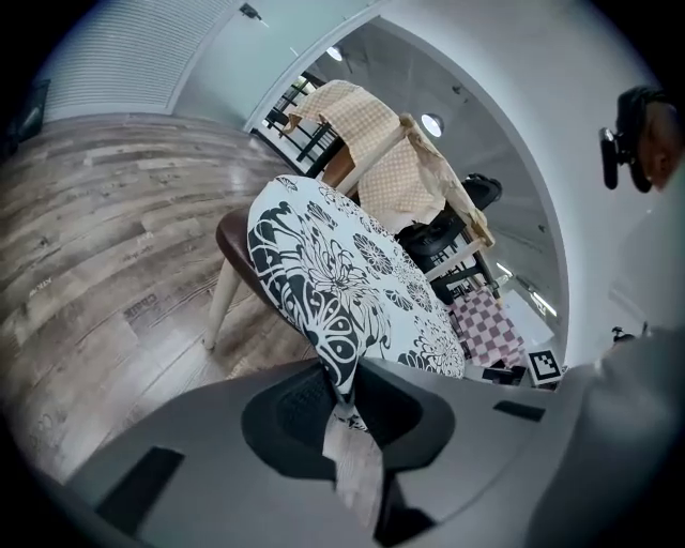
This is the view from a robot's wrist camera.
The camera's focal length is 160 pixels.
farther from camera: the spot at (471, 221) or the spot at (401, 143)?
The spot at (401, 143).
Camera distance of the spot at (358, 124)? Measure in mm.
Depth: 459mm.
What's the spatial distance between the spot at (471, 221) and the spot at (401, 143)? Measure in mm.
My estimate is 341mm.
